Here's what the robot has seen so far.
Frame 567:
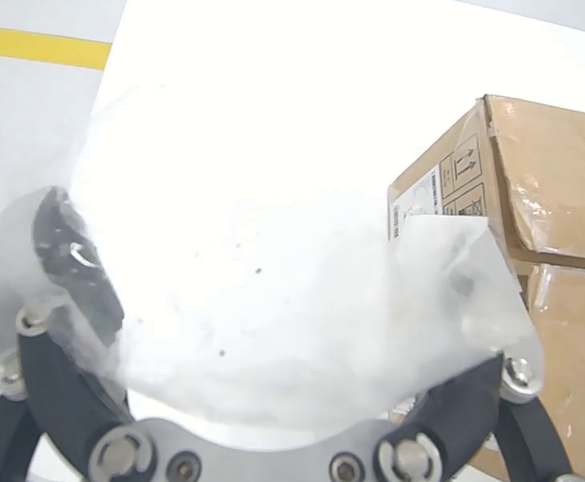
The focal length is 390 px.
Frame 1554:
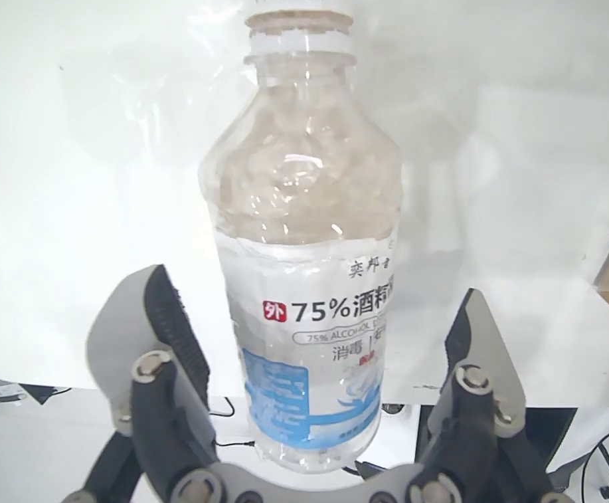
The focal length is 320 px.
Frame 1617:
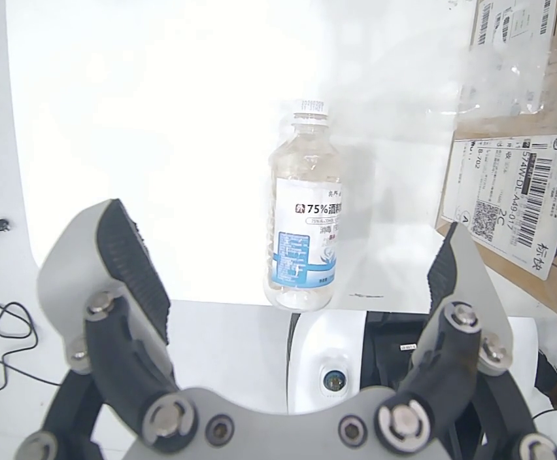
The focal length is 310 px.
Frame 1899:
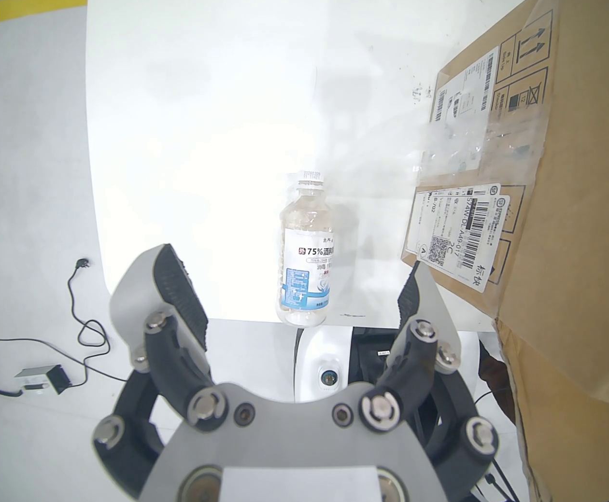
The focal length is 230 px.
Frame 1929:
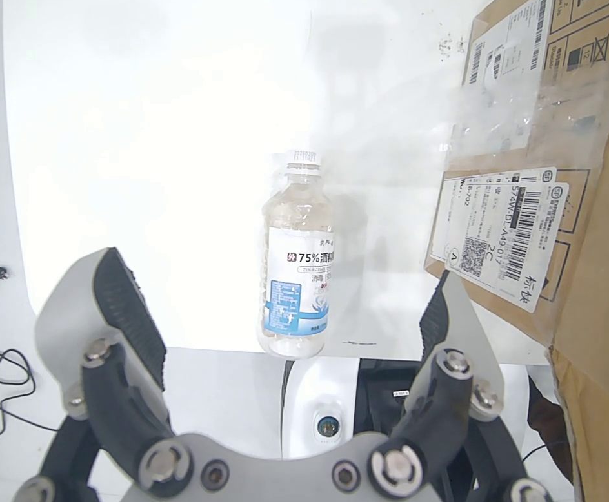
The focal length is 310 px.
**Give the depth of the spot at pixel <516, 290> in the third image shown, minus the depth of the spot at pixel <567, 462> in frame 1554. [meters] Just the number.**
-0.304

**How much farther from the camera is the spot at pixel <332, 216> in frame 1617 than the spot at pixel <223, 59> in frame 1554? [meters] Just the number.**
0.128

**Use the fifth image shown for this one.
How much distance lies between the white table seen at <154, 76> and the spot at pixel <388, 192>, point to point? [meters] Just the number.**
0.242

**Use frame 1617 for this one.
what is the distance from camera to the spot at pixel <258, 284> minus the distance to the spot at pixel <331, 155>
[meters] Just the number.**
0.089

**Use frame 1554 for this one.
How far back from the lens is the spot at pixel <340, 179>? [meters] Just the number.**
0.085

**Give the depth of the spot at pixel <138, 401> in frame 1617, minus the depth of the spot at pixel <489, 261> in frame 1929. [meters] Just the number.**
-0.148

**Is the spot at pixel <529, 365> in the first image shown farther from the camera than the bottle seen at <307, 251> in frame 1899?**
no

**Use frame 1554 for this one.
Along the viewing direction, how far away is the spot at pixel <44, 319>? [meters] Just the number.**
0.197

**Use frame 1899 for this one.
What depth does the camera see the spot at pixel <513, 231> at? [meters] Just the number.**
0.149

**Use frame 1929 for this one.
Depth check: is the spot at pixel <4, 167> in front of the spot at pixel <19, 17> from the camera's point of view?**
no

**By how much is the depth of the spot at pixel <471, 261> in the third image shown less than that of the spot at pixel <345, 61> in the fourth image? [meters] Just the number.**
0.158

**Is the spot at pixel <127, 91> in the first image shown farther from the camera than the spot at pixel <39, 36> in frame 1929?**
yes

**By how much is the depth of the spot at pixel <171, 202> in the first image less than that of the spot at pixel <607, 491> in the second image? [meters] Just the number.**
0.842

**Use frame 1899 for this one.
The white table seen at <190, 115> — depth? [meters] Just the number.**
0.268

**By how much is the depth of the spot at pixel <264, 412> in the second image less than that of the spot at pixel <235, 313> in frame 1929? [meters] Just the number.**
0.205

